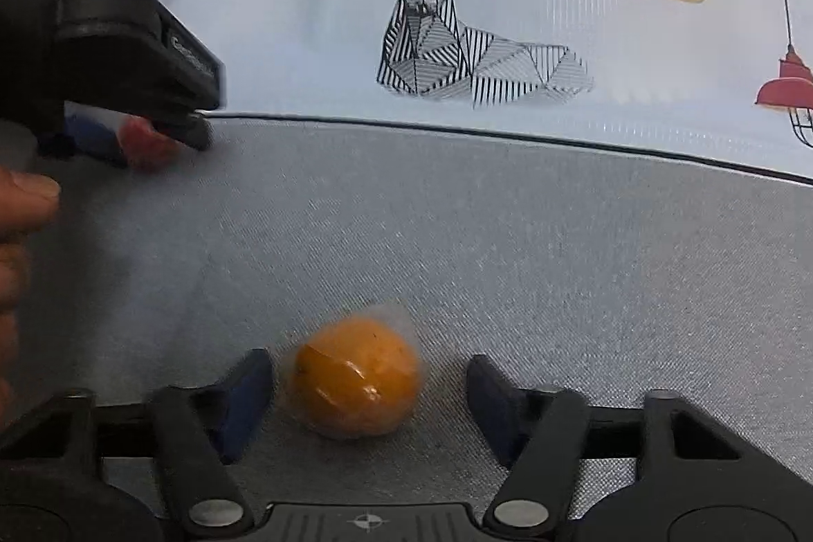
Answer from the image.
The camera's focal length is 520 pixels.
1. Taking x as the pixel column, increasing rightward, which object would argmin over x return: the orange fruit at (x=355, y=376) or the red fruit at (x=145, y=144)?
the red fruit
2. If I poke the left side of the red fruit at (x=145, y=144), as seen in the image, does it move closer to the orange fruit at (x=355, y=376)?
yes
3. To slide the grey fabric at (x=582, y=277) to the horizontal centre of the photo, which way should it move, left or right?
left
